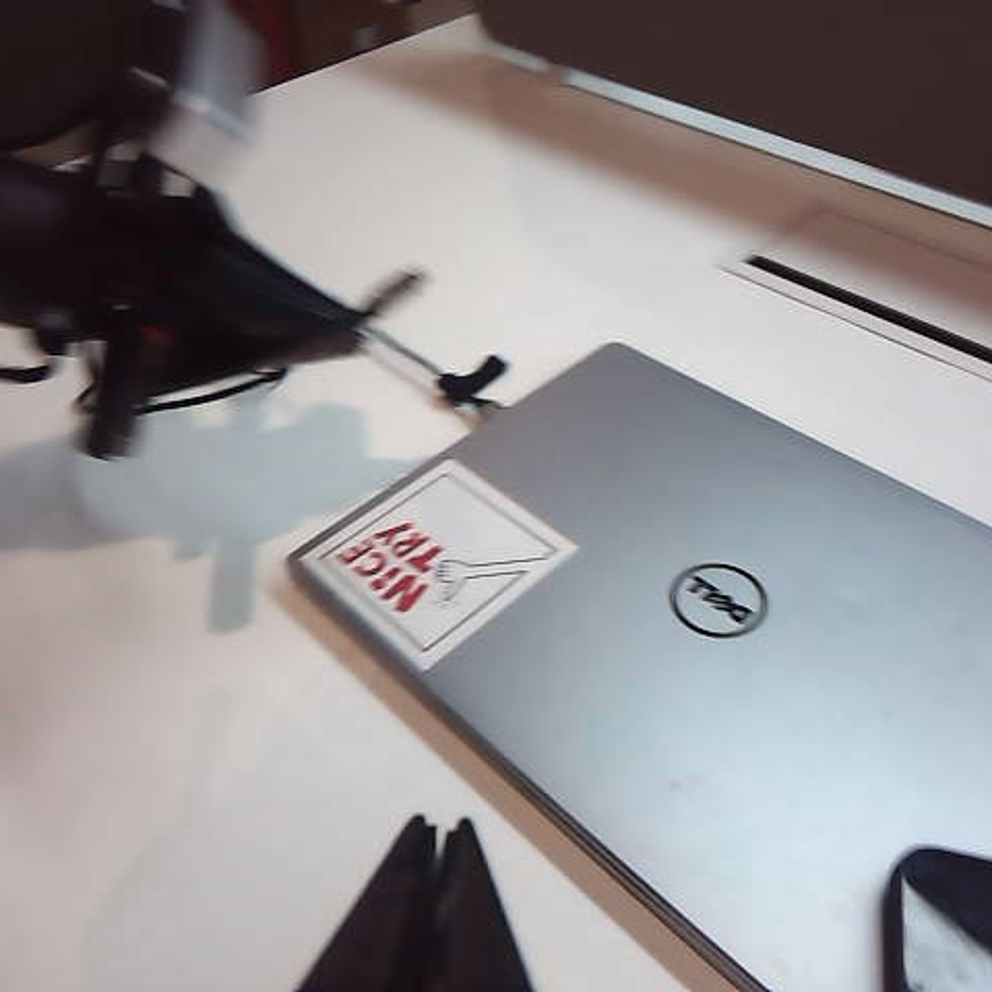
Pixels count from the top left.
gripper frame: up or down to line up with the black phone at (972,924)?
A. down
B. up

A. down

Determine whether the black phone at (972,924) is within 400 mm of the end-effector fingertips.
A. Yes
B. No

A. Yes

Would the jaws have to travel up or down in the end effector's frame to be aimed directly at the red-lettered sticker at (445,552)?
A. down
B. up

A. down

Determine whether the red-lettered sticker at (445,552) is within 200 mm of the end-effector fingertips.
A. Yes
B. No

B. No

